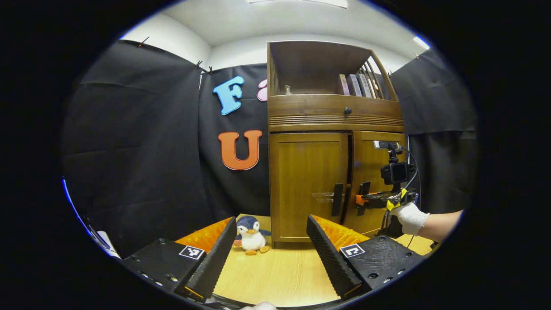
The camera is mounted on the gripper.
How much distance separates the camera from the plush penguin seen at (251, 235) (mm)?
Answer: Its depth is about 475 millimetres.
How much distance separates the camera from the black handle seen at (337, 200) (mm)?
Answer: Its depth is about 411 millimetres.
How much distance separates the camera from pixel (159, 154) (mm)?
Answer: Its depth is about 555 millimetres.
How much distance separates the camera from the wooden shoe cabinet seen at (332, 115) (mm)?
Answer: Its depth is about 417 millimetres.
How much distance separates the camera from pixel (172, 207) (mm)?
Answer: Its depth is about 586 millimetres.
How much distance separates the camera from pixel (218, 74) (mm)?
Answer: Its depth is about 873 millimetres.
